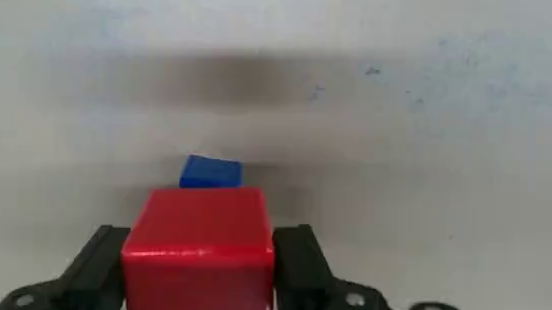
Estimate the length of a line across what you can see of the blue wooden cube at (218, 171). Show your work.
Actual span ≈ 3.3 cm
Endpoints: (181, 171), (243, 171)
Span in pixels = 243 - 181 = 62 px
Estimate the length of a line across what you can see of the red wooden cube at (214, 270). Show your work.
Actual span ≈ 4.4 cm
Endpoints: (125, 270), (272, 270)
Span in pixels = 272 - 125 = 147 px
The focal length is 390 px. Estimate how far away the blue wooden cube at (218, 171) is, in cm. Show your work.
Depth = focal length × actual span / span in pixels = 390 × 3.3 / 62 = 20.8 cm
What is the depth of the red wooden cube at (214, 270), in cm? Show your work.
Depth = focal length × actual span / span in pixels = 390 × 4.4 / 147 = 11.7 cm
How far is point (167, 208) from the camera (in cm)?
14.6
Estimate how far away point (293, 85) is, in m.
0.215
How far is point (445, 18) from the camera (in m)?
0.207
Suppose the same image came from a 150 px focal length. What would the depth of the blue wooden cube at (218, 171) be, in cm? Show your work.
Depth = focal length × actual span / span in pixels = 150 × 3.3 / 62 = 8.0 cm
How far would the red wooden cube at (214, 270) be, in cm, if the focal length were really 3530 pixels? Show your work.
Depth = focal length × actual span / span in pixels = 3530 × 4.4 / 147 = 105.7 cm
